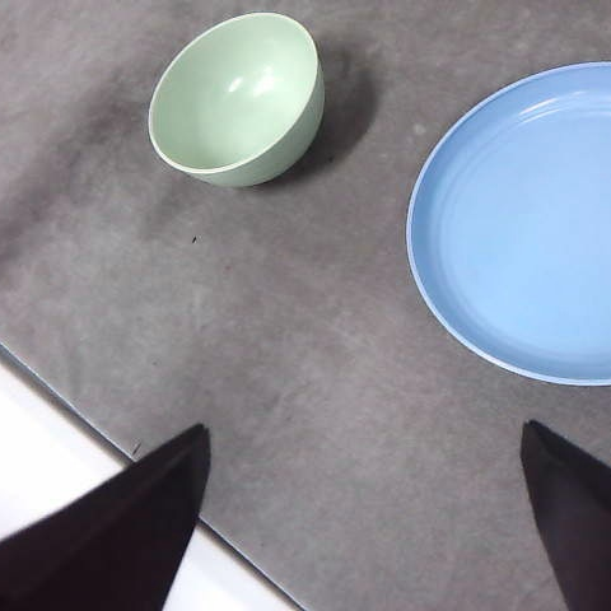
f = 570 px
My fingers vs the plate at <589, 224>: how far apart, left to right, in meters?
0.134 m to the right

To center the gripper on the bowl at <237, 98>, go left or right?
Left

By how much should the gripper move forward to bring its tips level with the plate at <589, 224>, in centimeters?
23.4 cm

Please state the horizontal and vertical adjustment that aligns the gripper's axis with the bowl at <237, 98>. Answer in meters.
0.103 m to the left / 0.058 m up

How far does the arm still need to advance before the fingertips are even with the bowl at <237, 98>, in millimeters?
390 mm

